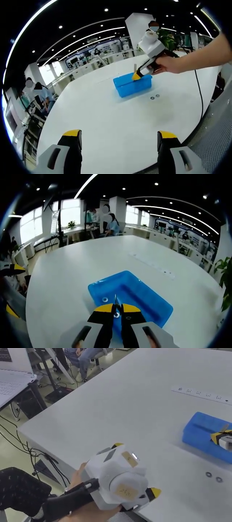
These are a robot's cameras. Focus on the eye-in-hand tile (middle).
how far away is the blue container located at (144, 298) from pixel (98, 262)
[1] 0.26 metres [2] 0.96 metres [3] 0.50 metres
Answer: [1] 0.26 metres
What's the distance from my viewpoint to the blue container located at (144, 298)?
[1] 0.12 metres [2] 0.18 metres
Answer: [2] 0.18 metres
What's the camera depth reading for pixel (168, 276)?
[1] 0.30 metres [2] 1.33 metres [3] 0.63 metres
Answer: [1] 0.30 metres
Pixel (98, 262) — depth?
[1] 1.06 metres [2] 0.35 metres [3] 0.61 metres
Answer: [2] 0.35 metres
